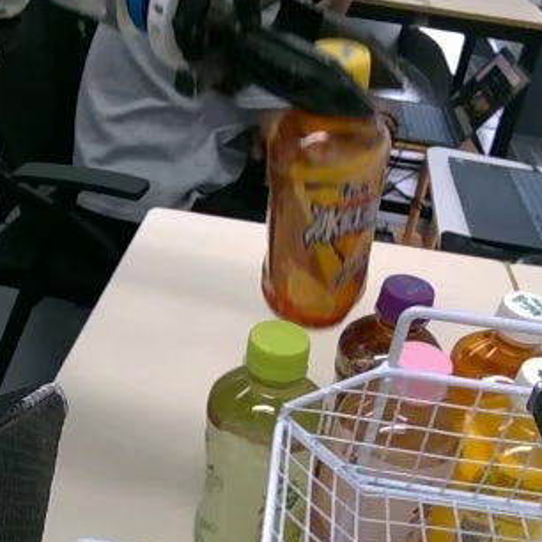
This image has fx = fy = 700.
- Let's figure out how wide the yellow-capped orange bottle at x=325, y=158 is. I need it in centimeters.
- Approx. 5.4 centimeters
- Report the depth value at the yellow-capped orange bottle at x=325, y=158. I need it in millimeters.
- Approx. 319 millimeters
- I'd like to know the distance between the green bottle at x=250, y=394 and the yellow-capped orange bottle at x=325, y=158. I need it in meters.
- Approx. 0.115 meters
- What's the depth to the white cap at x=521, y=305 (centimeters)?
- Approx. 36.8 centimeters
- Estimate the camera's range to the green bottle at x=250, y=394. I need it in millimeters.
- Approx. 327 millimeters
